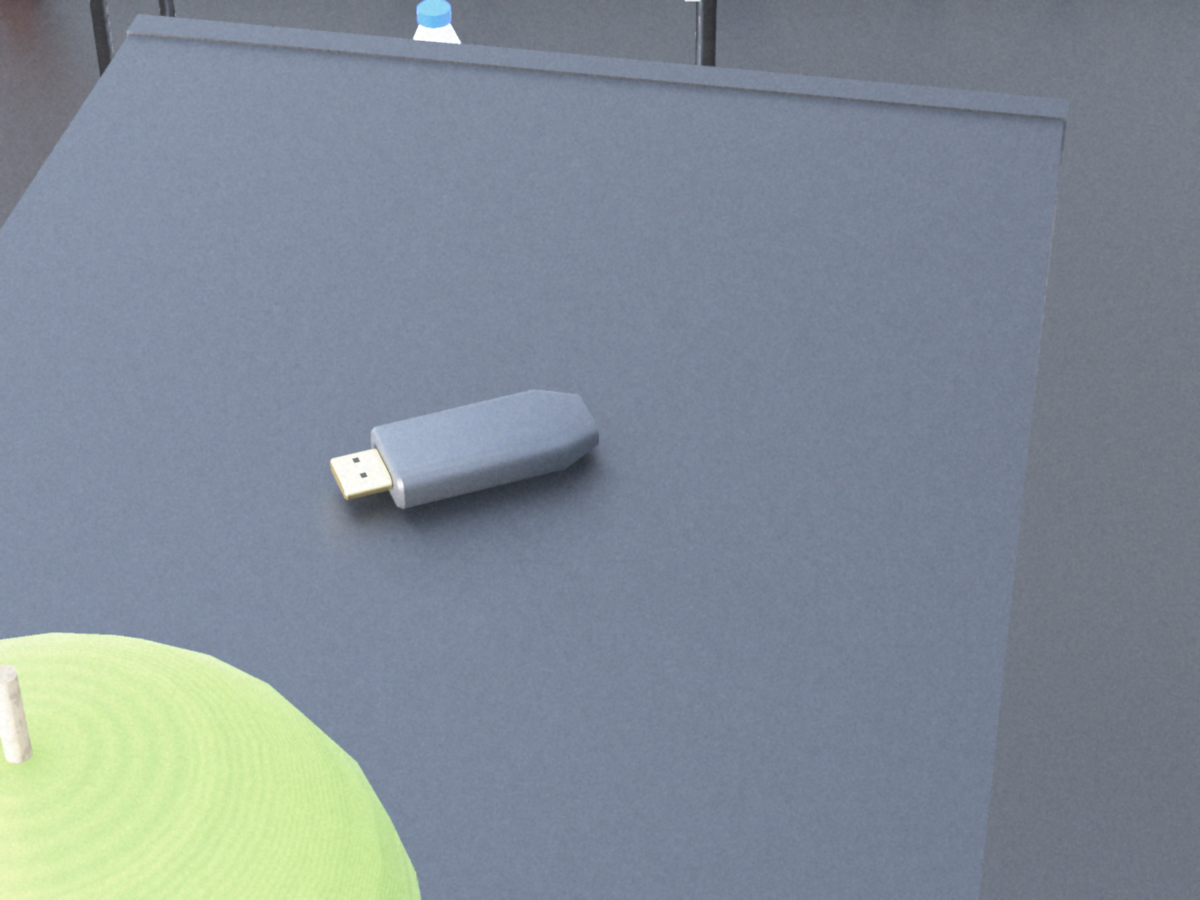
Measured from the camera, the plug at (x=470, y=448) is 0.38 m away.
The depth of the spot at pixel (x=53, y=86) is 3.08 m.
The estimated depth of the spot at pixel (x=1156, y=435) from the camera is 2.55 m.
